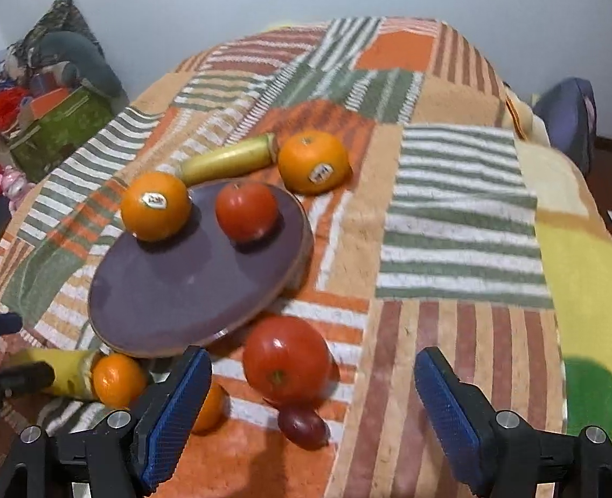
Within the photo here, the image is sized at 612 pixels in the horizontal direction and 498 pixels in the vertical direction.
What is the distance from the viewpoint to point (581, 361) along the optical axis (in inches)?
5.88

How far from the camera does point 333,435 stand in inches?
6.07

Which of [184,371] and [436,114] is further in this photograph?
[436,114]

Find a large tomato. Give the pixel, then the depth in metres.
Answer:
[287,360], 0.151 metres

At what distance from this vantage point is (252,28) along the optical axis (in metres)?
1.150

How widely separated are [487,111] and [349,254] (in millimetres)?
342

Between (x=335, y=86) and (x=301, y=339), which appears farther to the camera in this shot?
(x=335, y=86)

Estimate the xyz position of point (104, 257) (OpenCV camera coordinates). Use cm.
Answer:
(-18.8, 0.5, 27.1)

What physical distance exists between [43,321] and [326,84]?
46.4 centimetres

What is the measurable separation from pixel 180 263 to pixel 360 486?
21.4 cm

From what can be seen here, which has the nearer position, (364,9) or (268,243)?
(268,243)

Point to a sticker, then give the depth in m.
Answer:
[321,173], 0.272 m

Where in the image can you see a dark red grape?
(303, 424)

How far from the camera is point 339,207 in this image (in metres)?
0.262

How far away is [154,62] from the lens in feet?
4.198

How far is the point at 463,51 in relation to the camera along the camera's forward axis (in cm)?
48.1

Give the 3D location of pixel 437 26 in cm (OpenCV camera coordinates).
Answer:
(26.8, -46.6, 53.8)

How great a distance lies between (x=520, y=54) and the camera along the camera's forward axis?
1000 mm

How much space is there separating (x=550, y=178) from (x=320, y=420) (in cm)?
31.5

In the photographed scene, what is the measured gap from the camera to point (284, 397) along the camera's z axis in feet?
0.502
